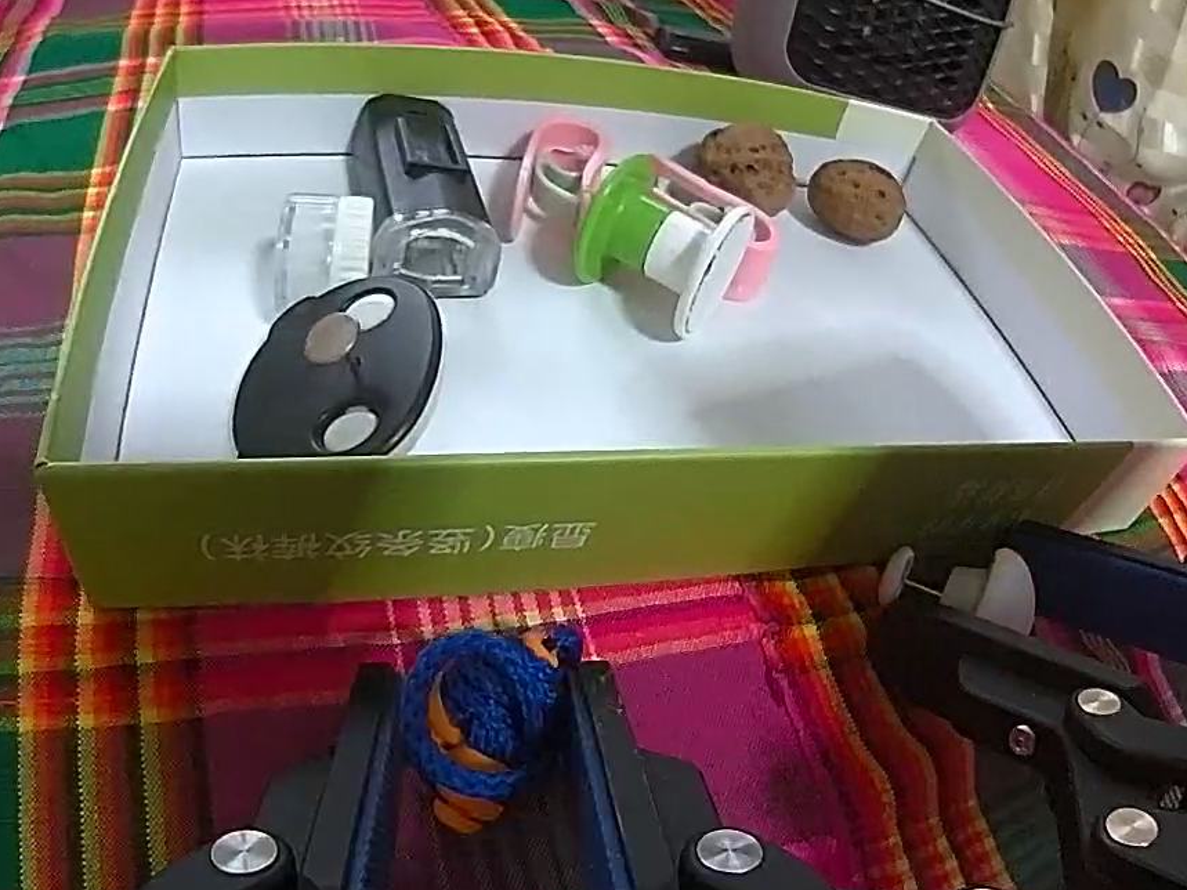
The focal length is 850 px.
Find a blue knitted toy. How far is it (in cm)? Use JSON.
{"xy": [478, 708], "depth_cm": 10.9}
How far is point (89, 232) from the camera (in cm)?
19.2
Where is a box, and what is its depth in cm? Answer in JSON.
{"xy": [938, 384], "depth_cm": 19.9}
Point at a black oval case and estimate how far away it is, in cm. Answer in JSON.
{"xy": [325, 365], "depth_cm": 13.7}
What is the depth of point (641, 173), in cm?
18.1
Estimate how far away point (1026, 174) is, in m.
0.32
